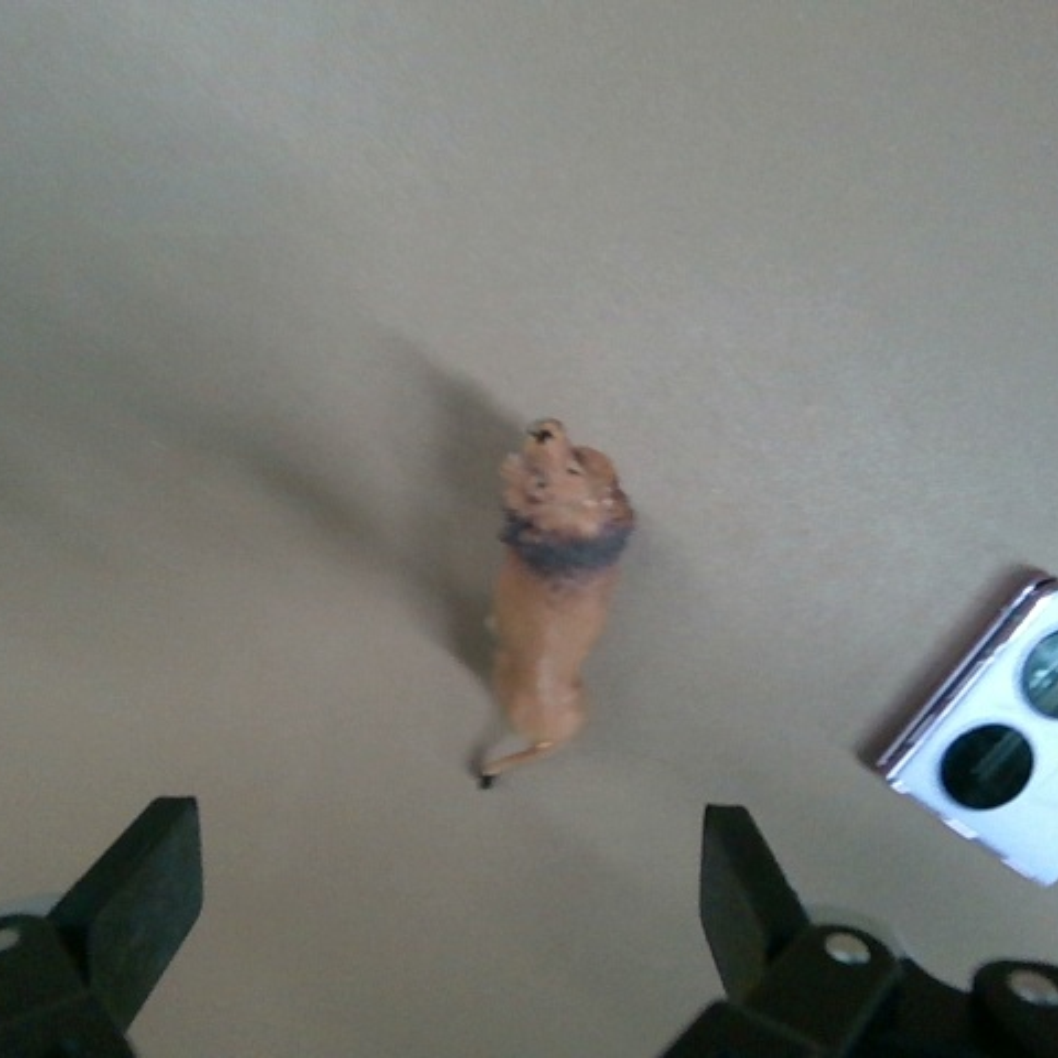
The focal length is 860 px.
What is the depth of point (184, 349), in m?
0.255
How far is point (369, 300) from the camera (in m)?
0.253
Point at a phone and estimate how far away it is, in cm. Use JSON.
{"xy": [1048, 728], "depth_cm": 27.6}
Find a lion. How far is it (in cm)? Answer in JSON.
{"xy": [558, 587], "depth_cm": 20.9}
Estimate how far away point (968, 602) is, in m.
0.278
